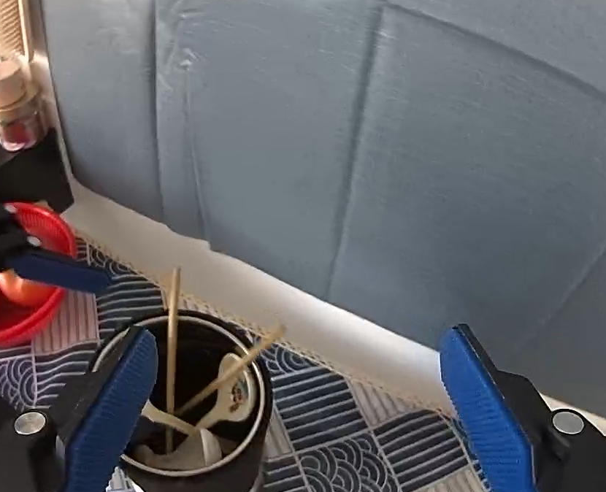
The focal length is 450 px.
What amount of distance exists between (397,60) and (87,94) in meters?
0.342

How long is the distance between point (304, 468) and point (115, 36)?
0.426 metres

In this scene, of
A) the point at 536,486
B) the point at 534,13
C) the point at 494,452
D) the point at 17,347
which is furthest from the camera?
the point at 17,347

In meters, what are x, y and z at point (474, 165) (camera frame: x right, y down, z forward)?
(0.118, -0.054, 0.289)

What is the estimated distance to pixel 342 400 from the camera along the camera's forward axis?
40.7 cm

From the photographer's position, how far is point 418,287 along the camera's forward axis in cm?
39.3

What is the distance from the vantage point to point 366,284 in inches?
16.62

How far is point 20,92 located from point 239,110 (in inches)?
12.25

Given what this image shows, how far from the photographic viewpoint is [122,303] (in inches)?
17.22

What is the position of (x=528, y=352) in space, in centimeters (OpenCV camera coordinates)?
(21.3, 10.3, 38.2)

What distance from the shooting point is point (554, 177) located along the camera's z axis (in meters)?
0.265

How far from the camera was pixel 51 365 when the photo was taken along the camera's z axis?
0.378 meters

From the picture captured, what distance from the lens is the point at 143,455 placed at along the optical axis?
238 millimetres

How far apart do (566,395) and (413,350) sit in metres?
0.178

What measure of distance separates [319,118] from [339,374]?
0.243 m

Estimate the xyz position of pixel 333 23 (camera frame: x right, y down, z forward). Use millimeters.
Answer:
(21, -144, 268)

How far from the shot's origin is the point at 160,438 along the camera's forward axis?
10.66 inches

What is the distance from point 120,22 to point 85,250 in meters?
0.254

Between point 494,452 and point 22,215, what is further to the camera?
point 22,215

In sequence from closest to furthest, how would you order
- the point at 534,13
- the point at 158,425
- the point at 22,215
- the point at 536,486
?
1. the point at 536,486
2. the point at 534,13
3. the point at 158,425
4. the point at 22,215

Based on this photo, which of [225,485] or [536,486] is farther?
[225,485]

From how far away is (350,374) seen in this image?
427 mm

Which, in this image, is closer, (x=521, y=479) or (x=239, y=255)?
(x=521, y=479)
